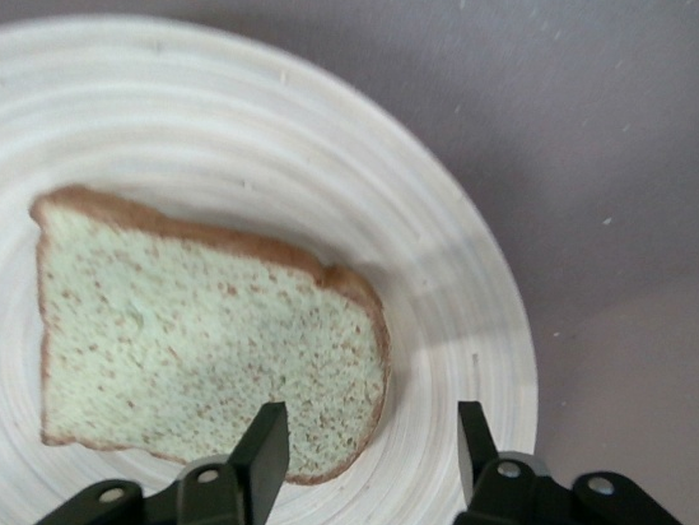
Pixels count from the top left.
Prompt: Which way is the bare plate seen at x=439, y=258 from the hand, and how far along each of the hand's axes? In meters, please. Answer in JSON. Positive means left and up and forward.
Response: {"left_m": -0.024, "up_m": 0.053, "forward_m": 0.021}

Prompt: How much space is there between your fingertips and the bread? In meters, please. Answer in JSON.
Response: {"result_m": 0.080}

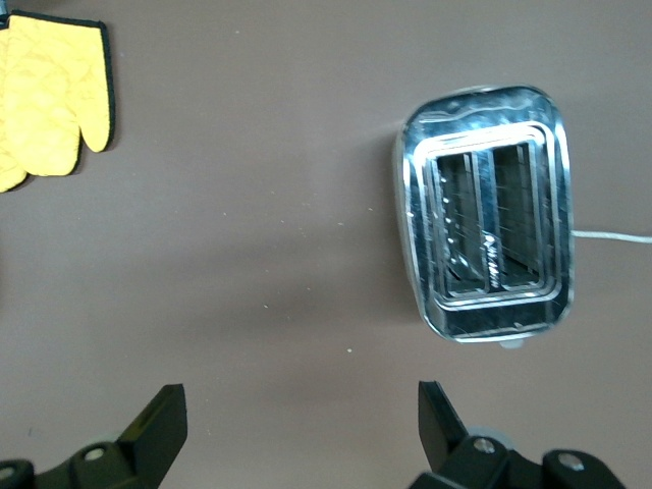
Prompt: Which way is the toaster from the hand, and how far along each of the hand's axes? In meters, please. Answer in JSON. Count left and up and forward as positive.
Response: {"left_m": -0.169, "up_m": 0.065, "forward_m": 0.228}

